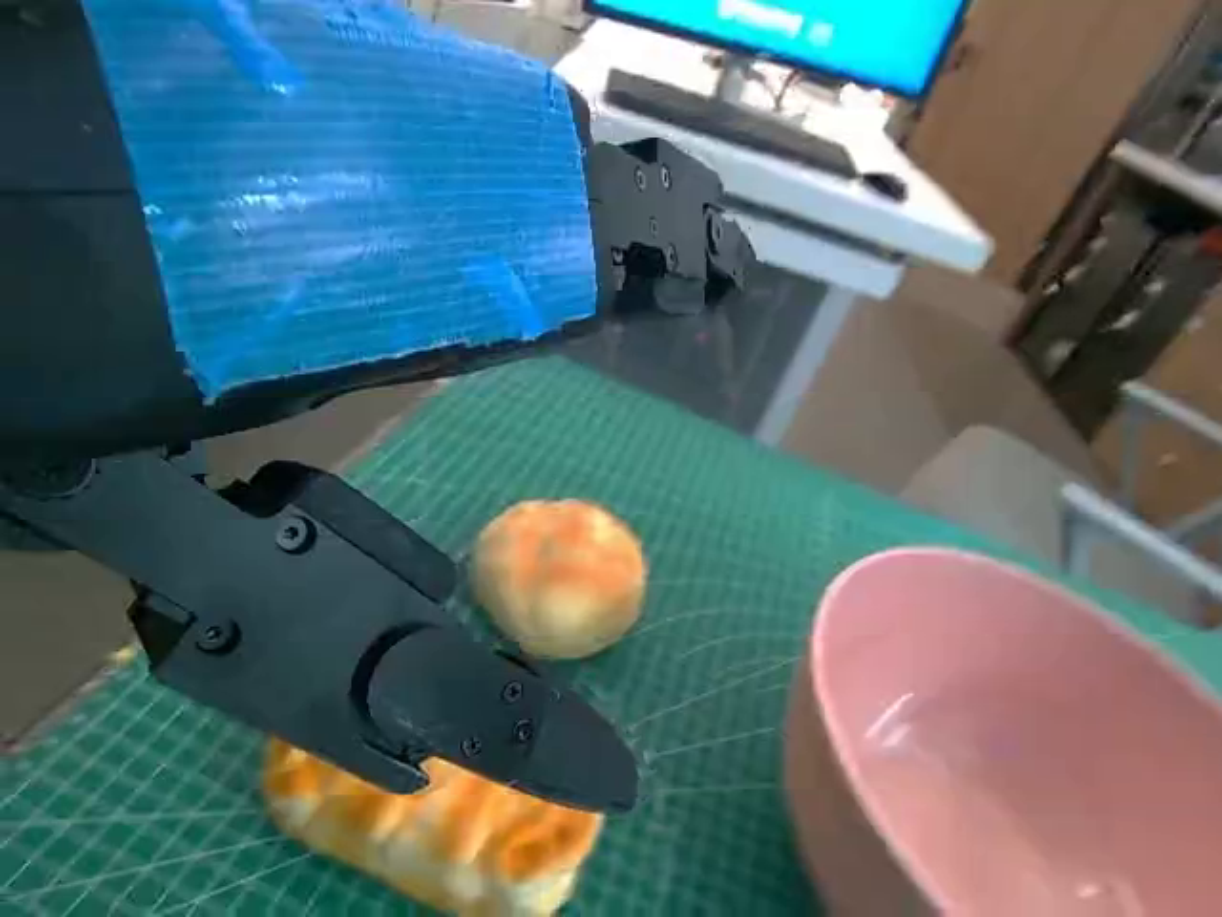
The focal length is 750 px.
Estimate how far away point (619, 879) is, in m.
0.263
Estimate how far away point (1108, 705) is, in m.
0.318
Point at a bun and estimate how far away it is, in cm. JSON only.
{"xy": [558, 575], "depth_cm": 31.2}
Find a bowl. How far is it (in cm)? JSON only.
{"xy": [993, 747], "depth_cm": 33.4}
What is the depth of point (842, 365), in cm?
258.6
